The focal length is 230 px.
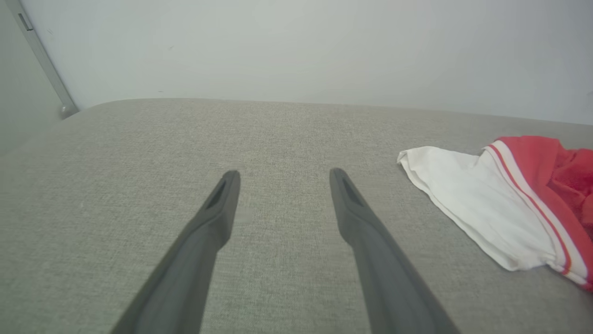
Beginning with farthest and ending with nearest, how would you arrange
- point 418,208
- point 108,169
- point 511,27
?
1. point 511,27
2. point 108,169
3. point 418,208

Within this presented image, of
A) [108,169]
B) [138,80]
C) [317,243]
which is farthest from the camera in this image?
[138,80]

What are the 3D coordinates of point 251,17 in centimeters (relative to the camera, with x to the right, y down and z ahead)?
(-9.0, -29.9, 46.9)

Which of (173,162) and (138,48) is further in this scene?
(138,48)

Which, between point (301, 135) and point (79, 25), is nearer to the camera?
point (301, 135)

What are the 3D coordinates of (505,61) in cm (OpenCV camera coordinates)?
(48.0, -22.6, 49.0)

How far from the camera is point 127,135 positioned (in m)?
0.278

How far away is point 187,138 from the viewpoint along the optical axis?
27.3 cm

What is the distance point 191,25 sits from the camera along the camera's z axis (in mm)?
482

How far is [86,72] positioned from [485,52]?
962 millimetres

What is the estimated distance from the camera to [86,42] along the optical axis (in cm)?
51.2

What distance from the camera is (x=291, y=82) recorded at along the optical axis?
21.53 inches

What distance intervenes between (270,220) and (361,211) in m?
0.116

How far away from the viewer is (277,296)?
0.141 meters

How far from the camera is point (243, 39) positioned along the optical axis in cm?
49.6

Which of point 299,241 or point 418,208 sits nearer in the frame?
point 299,241

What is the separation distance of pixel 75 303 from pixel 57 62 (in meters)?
0.709

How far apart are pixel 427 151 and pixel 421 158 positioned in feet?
0.043

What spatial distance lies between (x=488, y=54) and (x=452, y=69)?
78 millimetres

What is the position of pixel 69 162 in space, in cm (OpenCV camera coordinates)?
(-24.5, 0.2, 23.6)

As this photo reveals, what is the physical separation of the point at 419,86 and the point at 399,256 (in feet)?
1.908

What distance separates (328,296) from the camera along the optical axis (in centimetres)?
14.1

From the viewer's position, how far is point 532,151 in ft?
0.720
